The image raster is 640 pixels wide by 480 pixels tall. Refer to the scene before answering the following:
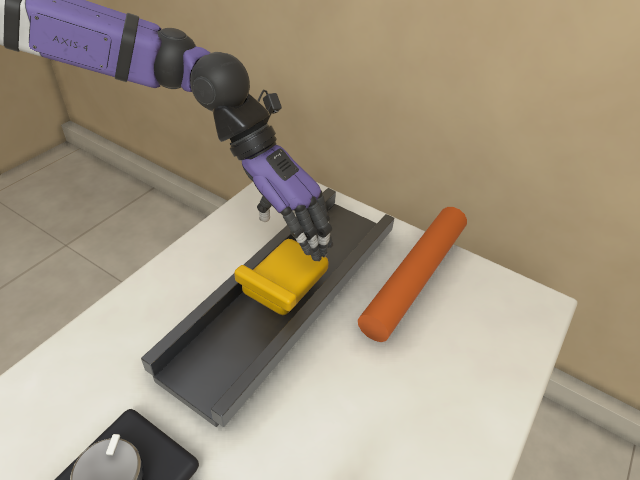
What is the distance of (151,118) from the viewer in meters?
2.016

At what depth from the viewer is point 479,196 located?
1.355 metres

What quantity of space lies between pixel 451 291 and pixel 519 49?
22.80 inches

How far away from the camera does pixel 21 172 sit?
7.370 feet

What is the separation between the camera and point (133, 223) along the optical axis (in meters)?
2.047

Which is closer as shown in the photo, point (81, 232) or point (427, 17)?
point (427, 17)

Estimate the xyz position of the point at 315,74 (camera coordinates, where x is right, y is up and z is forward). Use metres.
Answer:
(-0.013, 0.472, 1.432)

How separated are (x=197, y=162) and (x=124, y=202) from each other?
1.295 feet

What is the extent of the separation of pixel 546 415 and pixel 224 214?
3.896 ft

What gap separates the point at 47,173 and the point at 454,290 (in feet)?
6.684

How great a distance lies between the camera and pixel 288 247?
0.835 metres

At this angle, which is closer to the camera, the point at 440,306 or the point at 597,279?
the point at 440,306

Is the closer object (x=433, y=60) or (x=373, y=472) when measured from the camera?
(x=373, y=472)

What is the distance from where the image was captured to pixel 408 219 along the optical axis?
1547 mm

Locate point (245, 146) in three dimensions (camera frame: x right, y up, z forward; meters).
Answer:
(-0.097, 0.122, 0.653)

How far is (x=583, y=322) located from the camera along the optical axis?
4.586 ft

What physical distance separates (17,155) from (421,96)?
74.48 inches

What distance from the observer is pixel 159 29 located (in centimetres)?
65.7

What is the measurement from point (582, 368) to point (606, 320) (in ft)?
0.717

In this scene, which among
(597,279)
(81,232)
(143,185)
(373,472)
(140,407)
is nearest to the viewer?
(373,472)

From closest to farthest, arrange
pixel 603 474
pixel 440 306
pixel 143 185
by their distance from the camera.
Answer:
pixel 440 306
pixel 603 474
pixel 143 185

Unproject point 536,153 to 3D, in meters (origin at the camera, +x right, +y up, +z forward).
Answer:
(0.517, 0.206, 1.197)

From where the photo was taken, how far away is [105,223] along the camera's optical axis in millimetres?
2038
